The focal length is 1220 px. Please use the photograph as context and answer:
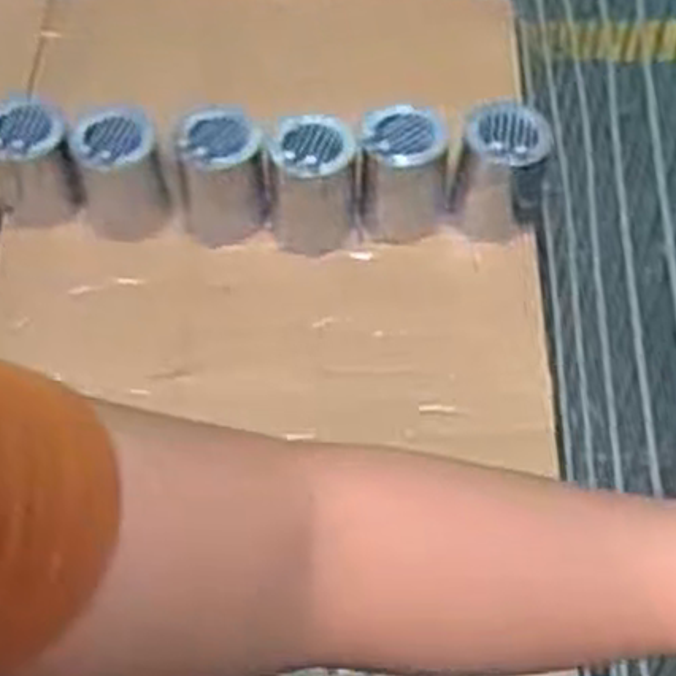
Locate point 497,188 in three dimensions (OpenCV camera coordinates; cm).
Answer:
(16.0, -15.0, 124.7)

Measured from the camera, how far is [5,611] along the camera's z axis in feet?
1.01

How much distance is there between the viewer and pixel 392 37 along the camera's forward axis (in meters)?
1.41

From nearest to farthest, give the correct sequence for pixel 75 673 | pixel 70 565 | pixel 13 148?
pixel 70 565 < pixel 75 673 < pixel 13 148

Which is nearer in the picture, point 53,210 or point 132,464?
point 132,464

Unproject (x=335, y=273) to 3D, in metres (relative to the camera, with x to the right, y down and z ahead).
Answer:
(-0.003, -0.067, 1.286)

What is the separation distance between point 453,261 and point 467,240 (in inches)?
1.05

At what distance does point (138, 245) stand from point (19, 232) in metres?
0.13

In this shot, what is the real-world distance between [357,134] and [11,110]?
349 millimetres

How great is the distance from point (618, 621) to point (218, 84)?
112.8 centimetres

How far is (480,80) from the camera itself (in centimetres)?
143.9

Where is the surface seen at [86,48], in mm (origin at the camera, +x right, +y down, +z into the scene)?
(-306, -351, 1498)

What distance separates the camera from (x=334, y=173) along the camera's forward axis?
48.47 inches

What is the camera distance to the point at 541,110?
4.058ft

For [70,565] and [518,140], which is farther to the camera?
[518,140]

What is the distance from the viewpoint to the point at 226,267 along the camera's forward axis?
1.29m

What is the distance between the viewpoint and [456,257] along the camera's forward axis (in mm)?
1287

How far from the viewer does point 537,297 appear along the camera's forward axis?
4.138ft

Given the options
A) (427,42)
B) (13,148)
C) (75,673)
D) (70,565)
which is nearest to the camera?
(70,565)

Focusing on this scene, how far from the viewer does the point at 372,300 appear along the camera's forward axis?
1268 mm

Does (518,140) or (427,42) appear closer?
(518,140)

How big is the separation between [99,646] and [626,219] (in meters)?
0.66

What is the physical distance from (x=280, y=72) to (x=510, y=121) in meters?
0.32
